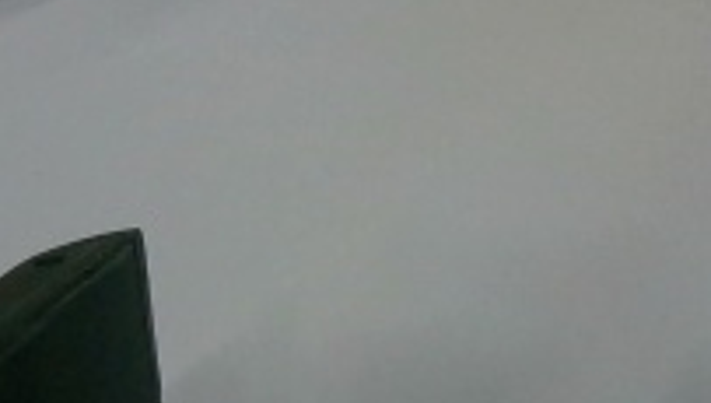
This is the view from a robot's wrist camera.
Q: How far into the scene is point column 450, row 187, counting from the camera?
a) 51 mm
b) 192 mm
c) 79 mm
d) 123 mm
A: b
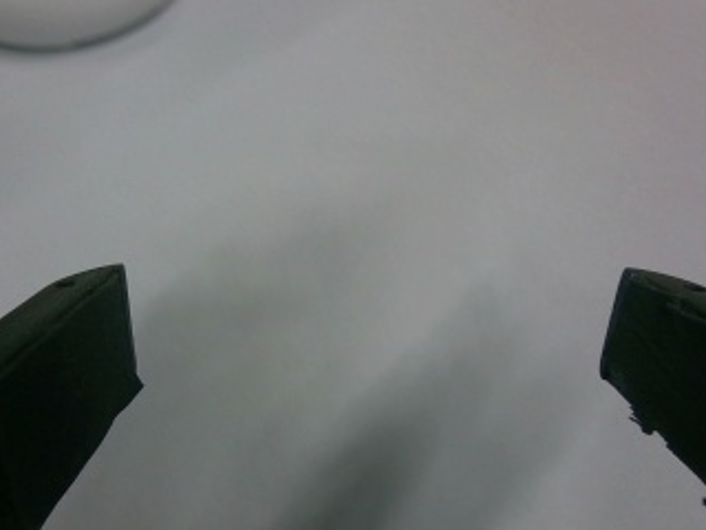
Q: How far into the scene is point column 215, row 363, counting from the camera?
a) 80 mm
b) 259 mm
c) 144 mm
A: c
